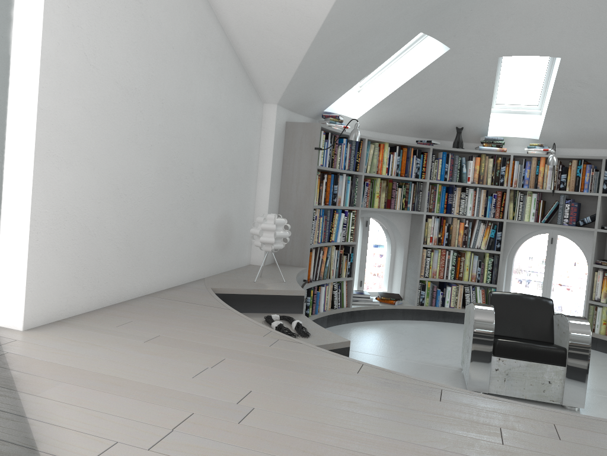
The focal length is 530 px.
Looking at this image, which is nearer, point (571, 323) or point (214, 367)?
point (214, 367)

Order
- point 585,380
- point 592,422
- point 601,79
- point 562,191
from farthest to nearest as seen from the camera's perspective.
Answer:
1. point 562,191
2. point 601,79
3. point 585,380
4. point 592,422

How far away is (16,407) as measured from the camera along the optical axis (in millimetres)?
1623

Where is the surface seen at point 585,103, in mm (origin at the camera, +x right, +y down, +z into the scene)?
(2929, -1131, 5449)

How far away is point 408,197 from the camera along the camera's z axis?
614 cm

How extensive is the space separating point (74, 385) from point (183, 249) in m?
1.86

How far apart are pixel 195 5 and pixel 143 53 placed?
2.32 ft

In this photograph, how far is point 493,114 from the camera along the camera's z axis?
630 centimetres

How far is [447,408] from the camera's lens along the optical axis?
75.3 inches

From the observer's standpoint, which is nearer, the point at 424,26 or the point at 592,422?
the point at 592,422

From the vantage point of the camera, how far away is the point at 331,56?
4.27m

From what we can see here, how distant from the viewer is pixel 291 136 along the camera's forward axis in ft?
16.4

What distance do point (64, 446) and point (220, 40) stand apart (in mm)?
3096

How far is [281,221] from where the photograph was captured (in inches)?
158

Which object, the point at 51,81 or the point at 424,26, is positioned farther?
the point at 424,26

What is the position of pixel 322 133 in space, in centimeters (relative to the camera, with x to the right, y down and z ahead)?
(18, -76, 504)

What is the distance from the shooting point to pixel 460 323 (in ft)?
20.4

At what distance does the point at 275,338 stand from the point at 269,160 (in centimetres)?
245

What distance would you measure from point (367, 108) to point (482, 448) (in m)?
4.55

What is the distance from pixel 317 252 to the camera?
533 cm

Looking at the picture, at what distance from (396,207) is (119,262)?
3.80 meters

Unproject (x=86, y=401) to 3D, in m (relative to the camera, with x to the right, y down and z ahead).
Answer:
(-0.71, 0.61, 1.71)

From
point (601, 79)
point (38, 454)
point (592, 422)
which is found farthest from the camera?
point (601, 79)
